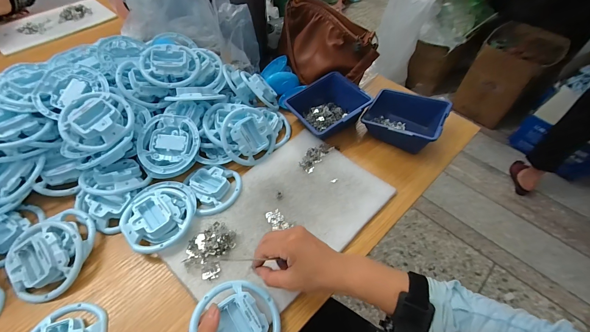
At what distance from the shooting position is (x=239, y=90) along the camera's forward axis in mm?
543

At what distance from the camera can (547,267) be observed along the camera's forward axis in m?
1.026

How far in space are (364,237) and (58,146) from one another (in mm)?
518

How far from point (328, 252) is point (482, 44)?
4.773 ft

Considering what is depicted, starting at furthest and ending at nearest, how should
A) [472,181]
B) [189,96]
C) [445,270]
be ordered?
1. [472,181]
2. [445,270]
3. [189,96]

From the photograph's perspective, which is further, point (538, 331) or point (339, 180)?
point (339, 180)

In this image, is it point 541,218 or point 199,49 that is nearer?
point 199,49

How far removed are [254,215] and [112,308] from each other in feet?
0.721

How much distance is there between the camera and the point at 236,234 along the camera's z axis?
16.48 inches

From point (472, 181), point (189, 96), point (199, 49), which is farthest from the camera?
point (472, 181)

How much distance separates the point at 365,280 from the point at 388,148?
0.300m

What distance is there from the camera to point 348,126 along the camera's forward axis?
0.579 meters

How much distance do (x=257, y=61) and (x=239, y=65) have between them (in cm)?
4.1

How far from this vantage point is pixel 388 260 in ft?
3.579

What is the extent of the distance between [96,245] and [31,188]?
14.6 centimetres

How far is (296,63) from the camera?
24.10 inches

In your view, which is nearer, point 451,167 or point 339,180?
point 339,180

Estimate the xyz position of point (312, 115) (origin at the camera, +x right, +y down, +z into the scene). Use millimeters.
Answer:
(37, -106, 578)

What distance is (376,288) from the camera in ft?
0.989

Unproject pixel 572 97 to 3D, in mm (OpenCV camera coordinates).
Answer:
(1096, -272, 1089)

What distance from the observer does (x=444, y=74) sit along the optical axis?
1.488m

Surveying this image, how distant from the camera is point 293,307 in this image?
14.35 inches

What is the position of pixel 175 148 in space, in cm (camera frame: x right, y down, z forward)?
(-20.4, -3.0, 46.9)
